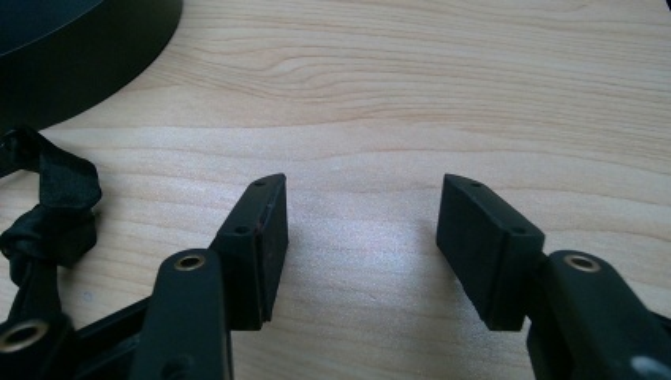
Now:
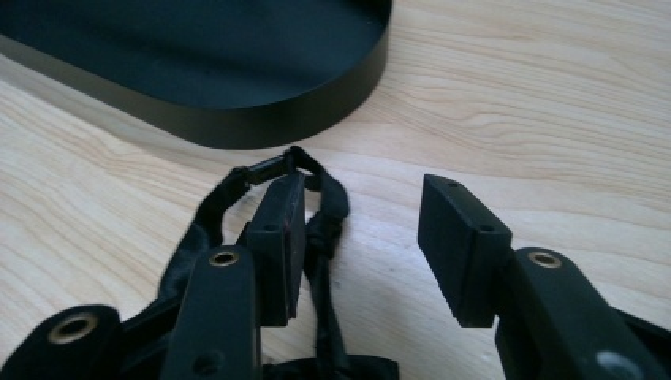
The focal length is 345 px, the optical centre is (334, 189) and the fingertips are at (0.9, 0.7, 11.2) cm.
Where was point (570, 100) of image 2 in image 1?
[386, 32]
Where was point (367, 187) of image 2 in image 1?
[142, 164]
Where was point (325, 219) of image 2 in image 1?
[47, 210]
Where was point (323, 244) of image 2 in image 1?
[37, 246]
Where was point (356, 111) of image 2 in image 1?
[138, 77]
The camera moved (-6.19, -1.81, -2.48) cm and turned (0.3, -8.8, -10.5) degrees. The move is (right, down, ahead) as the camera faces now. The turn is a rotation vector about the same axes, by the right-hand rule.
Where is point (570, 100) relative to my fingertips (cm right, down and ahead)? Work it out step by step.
Same point in image 1: (386, 32)
Lens distortion: small
Without the rotation = (386, 32) rotated by (-0.3, 8.8, 10.5) degrees = (471, 45)
Shift in x = 471 - 570 = -99 px
Pixels from centre = 471 - 334 = 137 px
Depth = (focal length * move right - pixels from centre * move ahead) / shift = (345 * (-6.19) - 137 * (-2.48)) / (-99) = (-2135.55 - (-339.76)) / (-99) = -1795.79 / (-99) = 18.1 cm
Right of the camera ≈ 12.5 cm
Down from the camera ≈ -4.8 cm
Offset = (right, down, depth) - fingertips = (12.5, -4.8, 18.1) - (0.9, 0.7, 11.2) = (11.6, -5.5, 6.9) cm
Between the fingers? no
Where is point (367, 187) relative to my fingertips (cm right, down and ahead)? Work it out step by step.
Same point in image 1: (142, 164)
Lens distortion: small
Without the rotation = (142, 164) rotated by (-0.3, 8.8, 10.5) degrees = (213, 140)
Shift in x = 213 - 367 = -154 px
Pixels from centre = 213 - 334 = -121 px
Depth = (focal length * move right - pixels from centre * move ahead) / shift = (345 * (-6.19) - (-121) * (-2.48)) / (-154) = (-2135.55 - 300.08) / (-154) = -2435.63 / (-154) = 15.8 cm
Right of the camera = (x - centre x) * depth / focal length = (367 - 334) * 15.8 / 345 = 1.5 cm
Down from the camera = (y - centre y) * depth / focal length = (187 - 189) * 15.8 / 345 = -0.1 cm
Offset = (right, down, depth) - fingertips = (1.5, -0.1, 15.8) - (0.9, 0.7, 11.2) = (0.6, -0.8, 4.6) cm
Between the fingers? no
